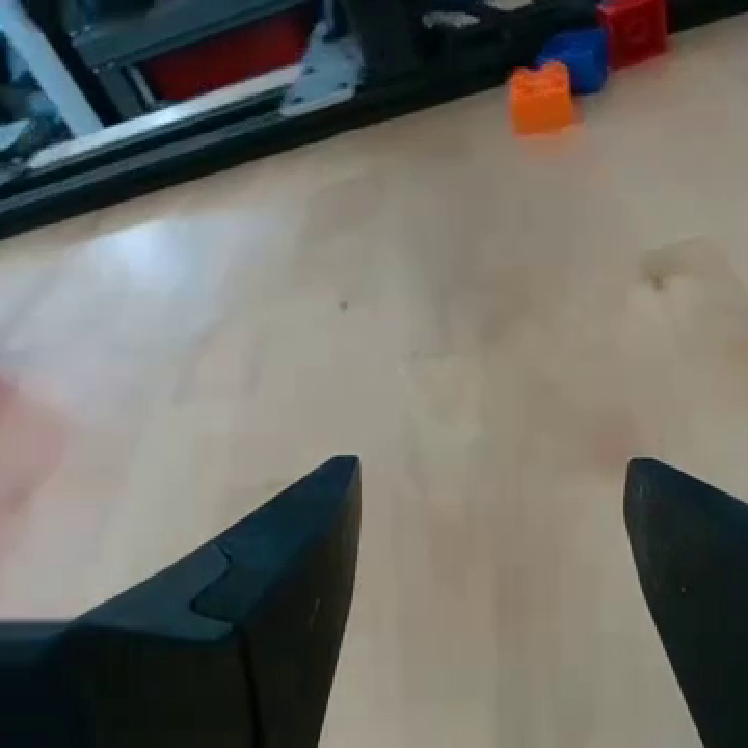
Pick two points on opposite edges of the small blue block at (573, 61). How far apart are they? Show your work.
Real size ≈ 3.9 cm
Edge pixels: (537, 61), (607, 61)
Apparent size = 607 - 537 = 70 px
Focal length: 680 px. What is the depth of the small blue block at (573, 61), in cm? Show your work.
Distance from the camera = focal length × real size / apparent size = 680 × 3.9 / 70 = 37.9 cm
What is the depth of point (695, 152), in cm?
29.8
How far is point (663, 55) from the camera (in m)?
0.376
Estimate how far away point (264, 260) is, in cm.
34.8
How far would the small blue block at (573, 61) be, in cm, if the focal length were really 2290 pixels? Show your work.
Distance from the camera = focal length × real size / apparent size = 2290 × 3.9 / 70 = 127.6 cm
